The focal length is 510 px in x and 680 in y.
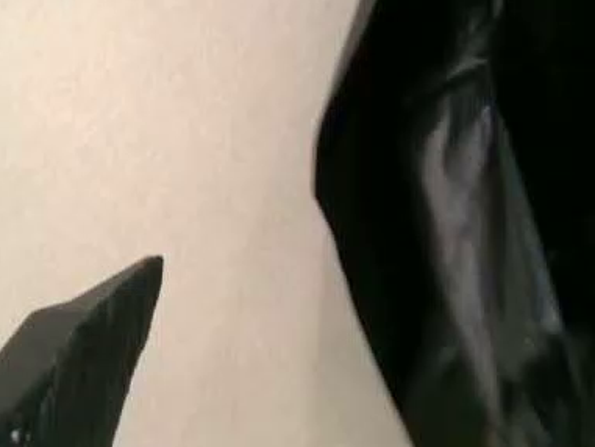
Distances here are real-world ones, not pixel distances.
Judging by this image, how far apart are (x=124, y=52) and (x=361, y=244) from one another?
134 millimetres

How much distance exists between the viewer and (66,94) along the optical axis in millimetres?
254

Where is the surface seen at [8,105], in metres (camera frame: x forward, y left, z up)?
(0.257, 0.141, 0.043)

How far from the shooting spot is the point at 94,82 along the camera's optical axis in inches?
9.93

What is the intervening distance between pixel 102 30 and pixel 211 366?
148 mm

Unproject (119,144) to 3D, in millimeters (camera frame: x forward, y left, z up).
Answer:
(261, 89, 29)

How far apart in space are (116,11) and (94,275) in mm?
108

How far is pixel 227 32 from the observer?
9.58 inches

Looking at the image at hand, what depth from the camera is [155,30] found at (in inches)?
9.61

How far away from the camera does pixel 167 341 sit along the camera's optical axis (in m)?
0.30

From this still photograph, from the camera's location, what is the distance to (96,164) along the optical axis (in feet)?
0.87

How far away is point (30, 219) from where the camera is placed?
27.5 centimetres

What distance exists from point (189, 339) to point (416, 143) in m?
0.17

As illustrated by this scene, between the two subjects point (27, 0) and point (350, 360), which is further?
point (350, 360)

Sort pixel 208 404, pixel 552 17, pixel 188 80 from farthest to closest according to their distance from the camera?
pixel 208 404
pixel 188 80
pixel 552 17

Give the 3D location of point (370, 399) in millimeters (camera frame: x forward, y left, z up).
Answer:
(306, -45, -82)

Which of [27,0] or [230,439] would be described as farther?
[230,439]

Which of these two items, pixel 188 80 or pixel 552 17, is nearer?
pixel 552 17

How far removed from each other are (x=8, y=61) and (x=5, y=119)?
2.2 cm

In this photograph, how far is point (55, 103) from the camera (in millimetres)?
256

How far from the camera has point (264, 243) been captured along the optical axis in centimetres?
27.5

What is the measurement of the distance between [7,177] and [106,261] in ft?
0.19

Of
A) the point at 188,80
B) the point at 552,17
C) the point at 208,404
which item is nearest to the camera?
the point at 552,17
